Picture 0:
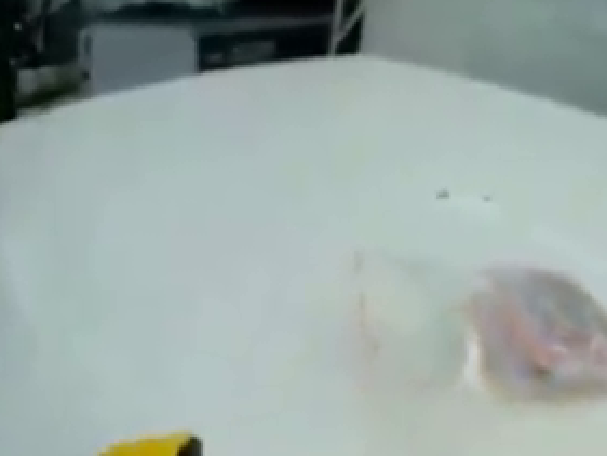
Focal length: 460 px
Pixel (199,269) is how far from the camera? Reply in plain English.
Pixel (199,269) lies at roughly 223 mm from the camera.
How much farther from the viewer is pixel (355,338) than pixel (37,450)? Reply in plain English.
From the camera, pixel (355,338) is more distant than pixel (37,450) by 59 mm.
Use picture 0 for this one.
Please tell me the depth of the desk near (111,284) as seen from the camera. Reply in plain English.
Measured from the camera, the desk near (111,284) is 207 mm away.
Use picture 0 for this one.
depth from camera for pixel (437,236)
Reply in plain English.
Looking through the camera, pixel (437,236) is about 261 mm away.
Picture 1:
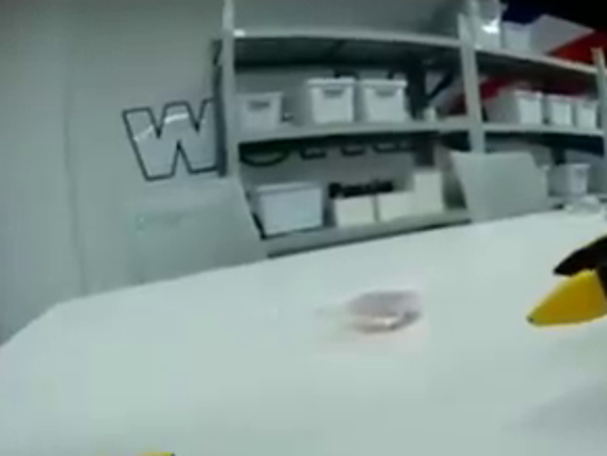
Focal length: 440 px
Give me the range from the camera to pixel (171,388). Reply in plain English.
The depth of pixel (171,388) is 322 mm.
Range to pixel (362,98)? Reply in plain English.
From the lens, pixel (362,98) is about 2124 mm away.
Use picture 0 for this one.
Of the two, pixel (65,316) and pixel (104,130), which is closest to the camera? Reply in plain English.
Pixel (65,316) and pixel (104,130) differ in depth, and the closer of them is pixel (65,316).
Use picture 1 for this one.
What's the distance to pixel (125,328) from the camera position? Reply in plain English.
Pixel (125,328) appears at a camera distance of 549 mm.
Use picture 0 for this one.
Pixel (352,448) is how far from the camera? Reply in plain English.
Seen from the camera, pixel (352,448) lies at a depth of 137 mm.
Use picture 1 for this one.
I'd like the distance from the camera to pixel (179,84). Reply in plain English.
The distance from the camera to pixel (179,84) comes out to 2225 mm.
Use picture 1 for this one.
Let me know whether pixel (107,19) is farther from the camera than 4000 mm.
No.
